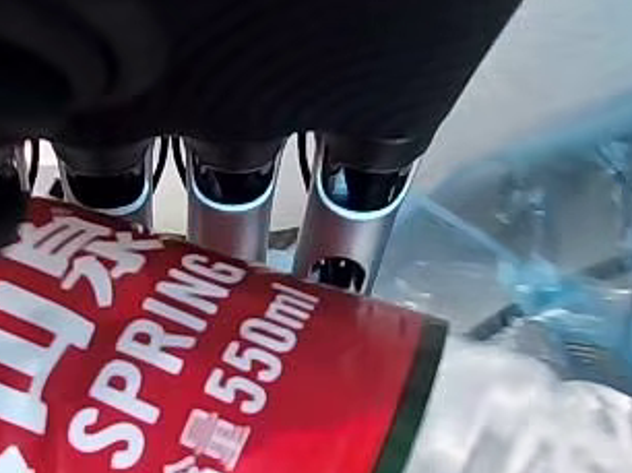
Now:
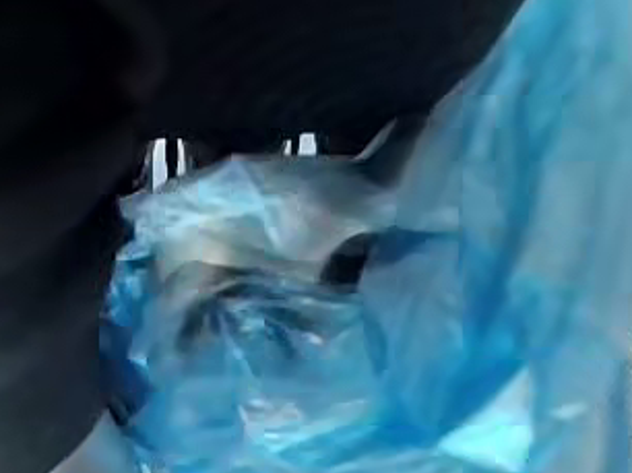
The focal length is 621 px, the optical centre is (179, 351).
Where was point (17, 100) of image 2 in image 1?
on the gripper
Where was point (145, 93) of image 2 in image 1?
on the gripper
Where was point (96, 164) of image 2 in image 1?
on the gripper
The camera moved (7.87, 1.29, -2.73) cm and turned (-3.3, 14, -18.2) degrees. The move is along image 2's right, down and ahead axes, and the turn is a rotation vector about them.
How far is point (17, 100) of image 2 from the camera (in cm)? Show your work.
Same point in image 1: it moves with the camera, so can't triangulate
Depth ≈ 5.2 cm
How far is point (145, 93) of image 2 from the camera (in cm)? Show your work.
Same point in image 1: it moves with the camera, so can't triangulate
Depth ≈ 6.4 cm
